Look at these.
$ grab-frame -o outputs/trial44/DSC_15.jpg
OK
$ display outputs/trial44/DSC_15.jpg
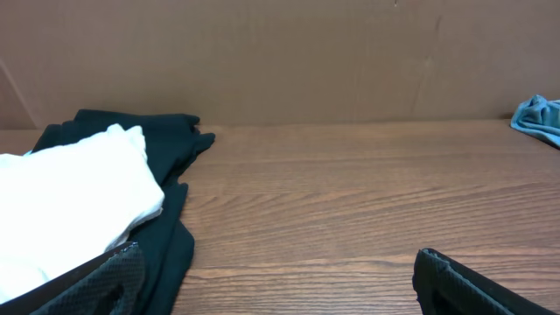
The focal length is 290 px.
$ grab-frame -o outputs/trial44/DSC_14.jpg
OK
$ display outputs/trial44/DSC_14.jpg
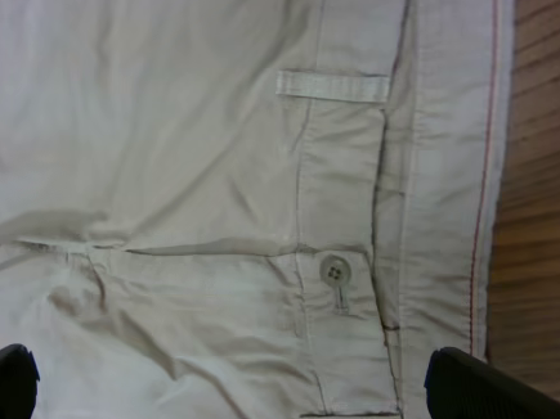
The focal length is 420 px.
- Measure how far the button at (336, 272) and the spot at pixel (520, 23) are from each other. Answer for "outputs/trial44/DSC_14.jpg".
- 145 mm
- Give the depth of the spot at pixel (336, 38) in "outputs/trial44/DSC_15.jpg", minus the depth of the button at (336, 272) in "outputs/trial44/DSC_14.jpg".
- 295 mm
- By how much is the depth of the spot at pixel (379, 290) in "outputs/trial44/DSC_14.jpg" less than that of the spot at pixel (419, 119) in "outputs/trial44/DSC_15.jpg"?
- 424 mm
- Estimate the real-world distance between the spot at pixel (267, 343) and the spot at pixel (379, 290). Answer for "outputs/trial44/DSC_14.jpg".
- 76 mm
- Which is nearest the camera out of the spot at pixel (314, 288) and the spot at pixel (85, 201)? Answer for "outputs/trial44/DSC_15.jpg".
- the spot at pixel (314, 288)
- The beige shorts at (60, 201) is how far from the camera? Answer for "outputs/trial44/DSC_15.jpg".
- 320 mm
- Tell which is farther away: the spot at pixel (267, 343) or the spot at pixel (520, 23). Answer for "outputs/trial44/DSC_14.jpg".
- the spot at pixel (267, 343)
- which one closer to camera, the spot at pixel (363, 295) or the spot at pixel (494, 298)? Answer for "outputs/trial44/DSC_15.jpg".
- the spot at pixel (494, 298)
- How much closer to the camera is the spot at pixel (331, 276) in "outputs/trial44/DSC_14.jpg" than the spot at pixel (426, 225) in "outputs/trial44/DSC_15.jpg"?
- 116 mm
